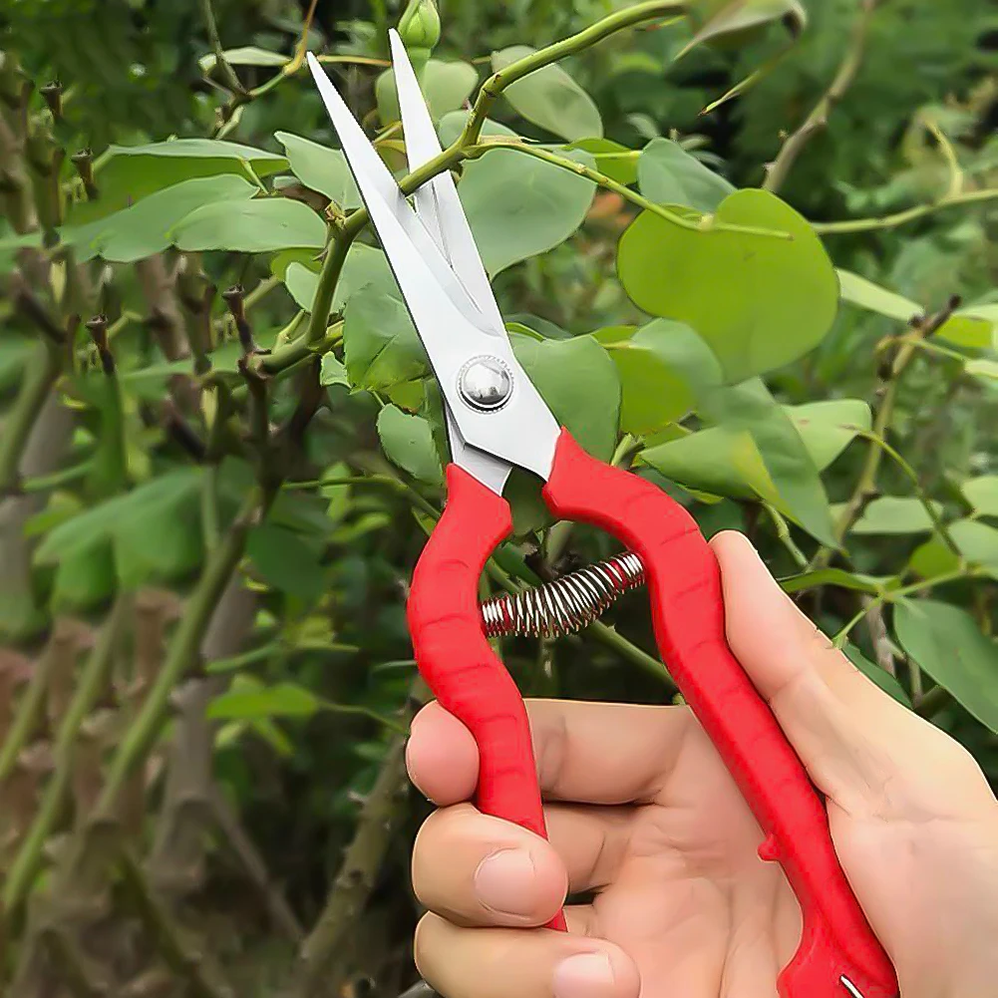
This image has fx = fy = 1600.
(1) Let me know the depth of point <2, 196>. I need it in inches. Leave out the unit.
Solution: 14.1
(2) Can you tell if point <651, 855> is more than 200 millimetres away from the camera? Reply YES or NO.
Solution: YES
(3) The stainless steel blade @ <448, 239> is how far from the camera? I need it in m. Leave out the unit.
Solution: 0.291
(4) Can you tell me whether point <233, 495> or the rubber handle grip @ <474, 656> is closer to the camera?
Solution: rubber handle grip @ <474, 656>
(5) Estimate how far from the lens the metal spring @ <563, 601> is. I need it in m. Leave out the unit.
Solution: 0.273
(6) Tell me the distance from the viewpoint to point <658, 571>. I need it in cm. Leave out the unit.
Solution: 28.0
